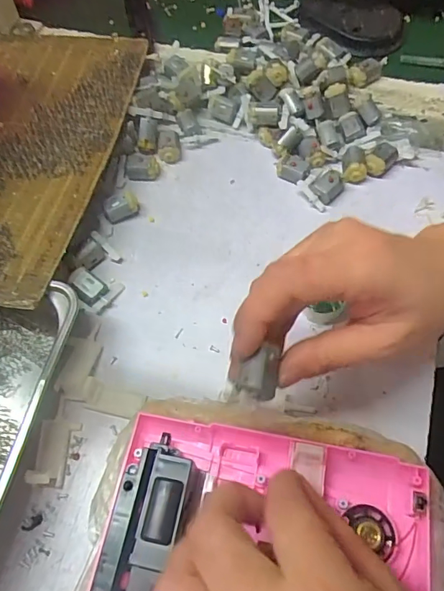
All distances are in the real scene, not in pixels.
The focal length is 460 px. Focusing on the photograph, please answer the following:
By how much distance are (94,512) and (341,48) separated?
467mm

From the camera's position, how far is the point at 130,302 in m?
0.35

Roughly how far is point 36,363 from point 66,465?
7.3cm

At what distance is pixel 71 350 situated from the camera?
326mm

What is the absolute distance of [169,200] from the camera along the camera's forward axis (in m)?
0.40

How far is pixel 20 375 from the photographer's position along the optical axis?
0.32m

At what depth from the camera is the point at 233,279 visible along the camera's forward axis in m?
0.36

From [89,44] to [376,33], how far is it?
0.944ft

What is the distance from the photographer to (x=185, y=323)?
13.47 inches

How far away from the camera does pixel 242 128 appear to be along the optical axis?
17.14 inches

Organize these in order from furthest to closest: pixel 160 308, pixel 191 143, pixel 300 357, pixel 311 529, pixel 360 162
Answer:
pixel 191 143, pixel 360 162, pixel 160 308, pixel 300 357, pixel 311 529

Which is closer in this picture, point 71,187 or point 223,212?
point 71,187

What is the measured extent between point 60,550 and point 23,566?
0.83 inches

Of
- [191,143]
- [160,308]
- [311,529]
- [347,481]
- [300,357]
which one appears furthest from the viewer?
[191,143]

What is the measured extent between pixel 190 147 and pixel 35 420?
268 mm

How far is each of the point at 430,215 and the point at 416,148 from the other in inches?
2.92

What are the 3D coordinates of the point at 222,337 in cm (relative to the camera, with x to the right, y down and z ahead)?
(0.1, 3.0, 33.5)

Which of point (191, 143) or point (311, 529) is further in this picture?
point (191, 143)

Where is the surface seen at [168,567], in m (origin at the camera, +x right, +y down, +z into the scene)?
(-0.021, 0.108, 0.184)

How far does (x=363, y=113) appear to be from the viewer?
40.9cm

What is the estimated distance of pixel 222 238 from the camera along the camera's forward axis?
0.38 meters

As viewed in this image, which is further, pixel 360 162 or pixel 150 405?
pixel 360 162

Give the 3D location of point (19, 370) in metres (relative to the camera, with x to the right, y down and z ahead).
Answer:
(-0.141, 0.053, 0.322)
